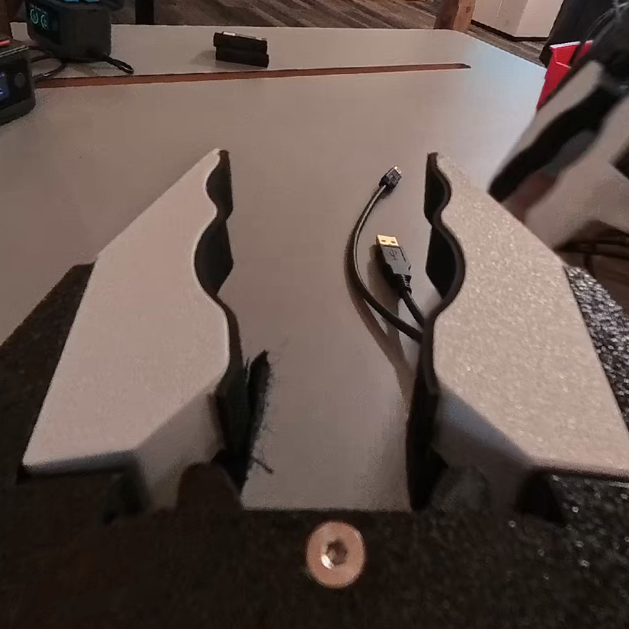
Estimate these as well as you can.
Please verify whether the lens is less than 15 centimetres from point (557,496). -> yep
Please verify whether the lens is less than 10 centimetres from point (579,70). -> nope
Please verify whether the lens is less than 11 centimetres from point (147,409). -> yep
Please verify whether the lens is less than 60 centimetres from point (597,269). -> yep
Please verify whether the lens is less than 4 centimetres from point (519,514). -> nope
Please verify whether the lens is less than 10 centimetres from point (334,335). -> nope
